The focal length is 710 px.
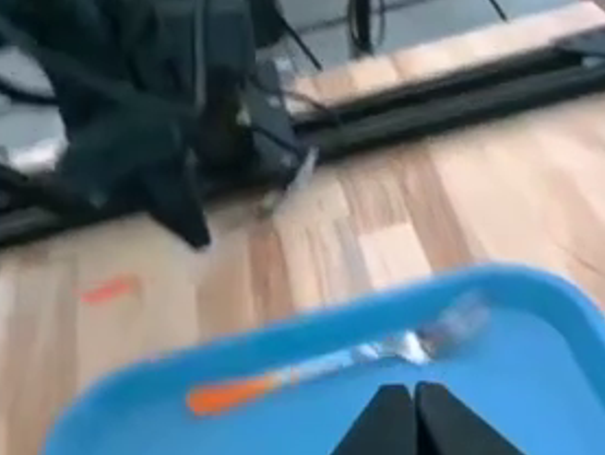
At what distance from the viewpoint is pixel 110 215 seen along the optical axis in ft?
2.149

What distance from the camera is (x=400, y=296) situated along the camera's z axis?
47.0cm

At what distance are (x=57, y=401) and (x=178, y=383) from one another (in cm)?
9.5

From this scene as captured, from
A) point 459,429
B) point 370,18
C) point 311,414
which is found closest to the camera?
point 459,429

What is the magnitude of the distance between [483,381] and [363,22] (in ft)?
3.983

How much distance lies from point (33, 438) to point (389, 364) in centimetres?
24.7

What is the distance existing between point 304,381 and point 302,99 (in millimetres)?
341

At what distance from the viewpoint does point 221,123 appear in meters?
0.613

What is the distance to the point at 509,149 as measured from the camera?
607mm

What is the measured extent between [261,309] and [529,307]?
0.192 metres

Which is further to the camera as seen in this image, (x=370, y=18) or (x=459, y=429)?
(x=370, y=18)

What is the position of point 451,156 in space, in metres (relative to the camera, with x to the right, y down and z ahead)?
(0.129, -0.060, 0.618)

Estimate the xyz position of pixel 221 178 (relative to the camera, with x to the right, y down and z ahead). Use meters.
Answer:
(-0.070, -0.041, 0.633)

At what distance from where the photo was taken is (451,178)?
0.596 meters

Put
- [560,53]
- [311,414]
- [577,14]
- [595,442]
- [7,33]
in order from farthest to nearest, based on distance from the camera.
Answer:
1. [577,14]
2. [560,53]
3. [311,414]
4. [595,442]
5. [7,33]

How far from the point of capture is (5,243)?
656 millimetres

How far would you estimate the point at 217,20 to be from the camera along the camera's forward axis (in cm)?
40.9

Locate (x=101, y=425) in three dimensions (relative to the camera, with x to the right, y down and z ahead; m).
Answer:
(-0.132, 0.131, 0.462)

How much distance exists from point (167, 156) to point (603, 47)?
0.495 m

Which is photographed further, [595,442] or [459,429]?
[595,442]

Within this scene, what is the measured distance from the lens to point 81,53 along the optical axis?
0.343 metres

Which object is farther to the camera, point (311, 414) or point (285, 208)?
point (285, 208)

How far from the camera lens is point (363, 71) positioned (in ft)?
2.465
